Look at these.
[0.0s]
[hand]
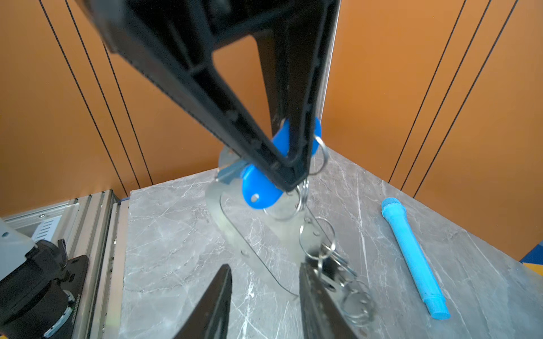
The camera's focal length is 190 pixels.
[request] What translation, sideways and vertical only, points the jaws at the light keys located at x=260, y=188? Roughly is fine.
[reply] left 0.00 metres, up 0.04 metres
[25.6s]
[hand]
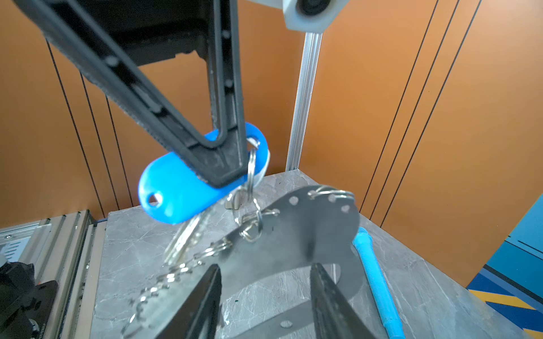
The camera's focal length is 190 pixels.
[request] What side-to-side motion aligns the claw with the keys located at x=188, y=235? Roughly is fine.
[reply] left 0.03 metres
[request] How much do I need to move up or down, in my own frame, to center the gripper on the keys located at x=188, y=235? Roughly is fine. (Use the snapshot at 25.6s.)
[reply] up 0.03 metres
